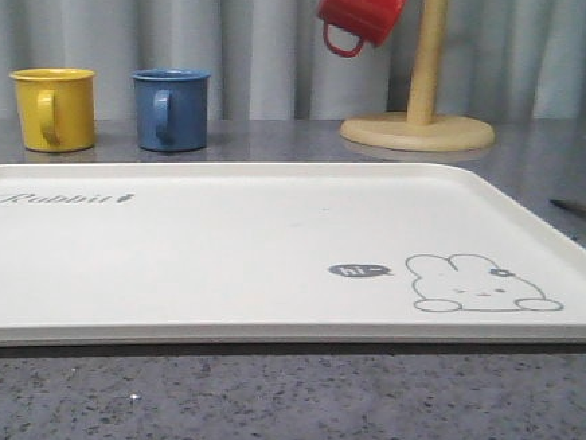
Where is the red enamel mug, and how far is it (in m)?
(371, 6), 0.609 m
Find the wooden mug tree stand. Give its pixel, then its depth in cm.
(421, 128), 66.7 cm
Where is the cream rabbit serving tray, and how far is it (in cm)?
(522, 272), 34.6 cm
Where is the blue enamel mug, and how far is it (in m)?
(172, 104), 0.591 m
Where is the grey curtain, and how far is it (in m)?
(524, 45), 0.811 m
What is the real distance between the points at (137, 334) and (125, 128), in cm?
56.3
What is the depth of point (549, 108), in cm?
77.0
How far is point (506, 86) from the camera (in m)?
0.824
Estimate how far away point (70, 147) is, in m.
0.609
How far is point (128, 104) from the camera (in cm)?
77.7
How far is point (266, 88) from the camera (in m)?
0.758
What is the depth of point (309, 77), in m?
0.816
